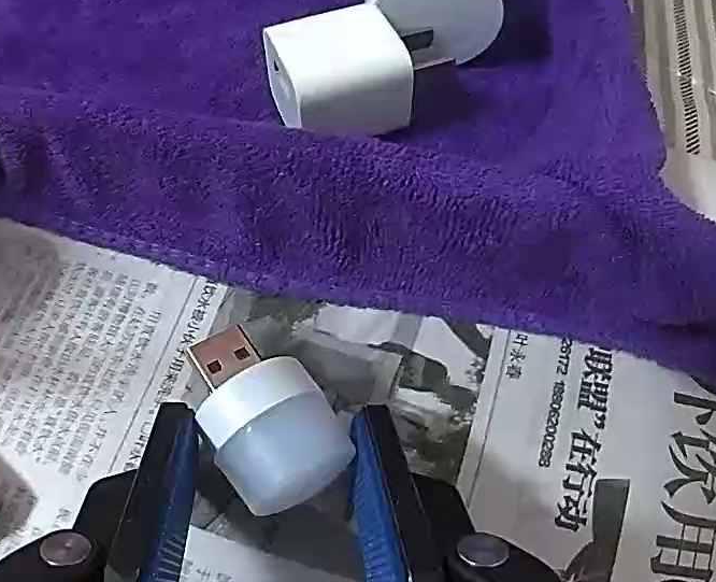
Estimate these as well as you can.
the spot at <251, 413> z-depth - 10.9 cm
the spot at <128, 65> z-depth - 17.7 cm
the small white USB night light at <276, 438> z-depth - 10.8 cm
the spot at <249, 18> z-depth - 18.5 cm
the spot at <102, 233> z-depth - 14.9 cm
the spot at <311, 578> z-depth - 11.8 cm
